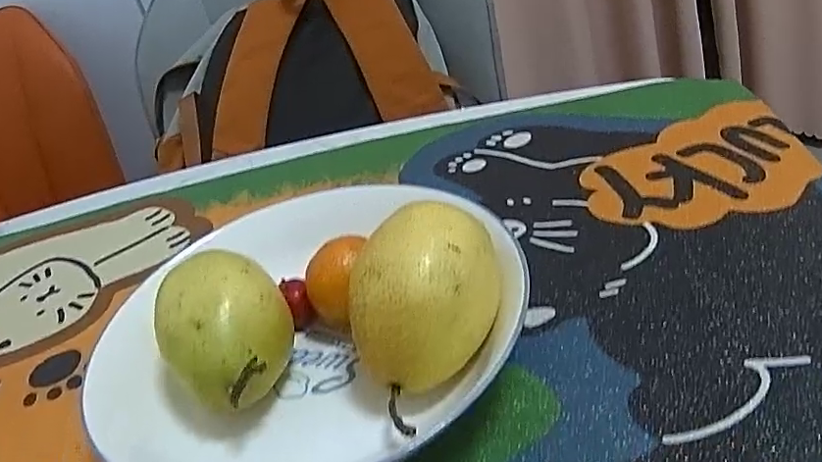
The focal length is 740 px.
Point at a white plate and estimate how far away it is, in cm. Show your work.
Pixel: (315, 437)
Edges: (87, 434), (523, 260)
Span in the image = sqrt((523 - 87)^2 + (434 - 260)^2) = 469 px
Real span ≈ 19.9 cm
Distance = focal length * real span / span in the image = 740 * 19.9 / 469 = 31.4 cm
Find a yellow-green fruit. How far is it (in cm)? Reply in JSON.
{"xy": [223, 322], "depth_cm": 30.6}
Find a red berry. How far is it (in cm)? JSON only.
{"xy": [293, 291], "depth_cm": 35.4}
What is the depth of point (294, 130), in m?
0.760
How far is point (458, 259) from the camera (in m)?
0.281
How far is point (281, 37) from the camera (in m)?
0.801
